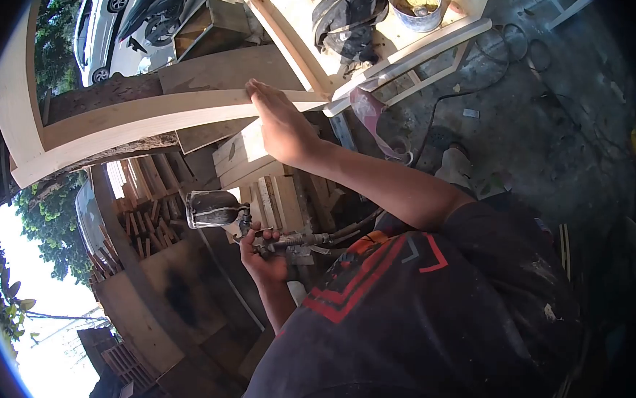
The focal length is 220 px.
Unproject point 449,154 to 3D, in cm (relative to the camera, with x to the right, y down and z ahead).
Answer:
(51.6, -17.1, 75.2)

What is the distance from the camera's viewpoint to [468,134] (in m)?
1.03

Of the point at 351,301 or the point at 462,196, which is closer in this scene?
the point at 351,301

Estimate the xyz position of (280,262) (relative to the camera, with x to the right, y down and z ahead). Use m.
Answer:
(-0.079, 0.134, 0.449)

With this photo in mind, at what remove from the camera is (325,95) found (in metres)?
0.55

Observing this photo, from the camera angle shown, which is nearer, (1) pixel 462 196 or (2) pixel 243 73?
(1) pixel 462 196

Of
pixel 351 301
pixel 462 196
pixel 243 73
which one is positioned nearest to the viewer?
pixel 351 301

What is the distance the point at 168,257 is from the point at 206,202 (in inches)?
37.99

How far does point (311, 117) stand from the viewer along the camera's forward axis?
1.41m

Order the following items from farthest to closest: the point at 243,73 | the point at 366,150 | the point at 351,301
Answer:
1. the point at 366,150
2. the point at 243,73
3. the point at 351,301

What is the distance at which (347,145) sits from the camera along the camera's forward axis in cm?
137.9

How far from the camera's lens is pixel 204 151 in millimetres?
1373

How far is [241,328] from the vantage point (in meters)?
1.25

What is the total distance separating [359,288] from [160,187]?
5.371 feet

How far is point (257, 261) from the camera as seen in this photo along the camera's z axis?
40.4cm

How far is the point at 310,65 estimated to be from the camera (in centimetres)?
59.1

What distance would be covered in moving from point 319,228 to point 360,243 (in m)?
1.12

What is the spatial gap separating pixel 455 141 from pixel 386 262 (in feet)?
3.78

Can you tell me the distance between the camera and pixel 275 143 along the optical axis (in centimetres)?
32.7

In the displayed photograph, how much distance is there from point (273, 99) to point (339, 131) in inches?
43.49

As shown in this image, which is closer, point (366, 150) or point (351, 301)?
point (351, 301)

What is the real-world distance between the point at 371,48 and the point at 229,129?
85.4 centimetres

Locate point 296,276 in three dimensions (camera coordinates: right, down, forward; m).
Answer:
(-0.115, 0.414, 1.142)
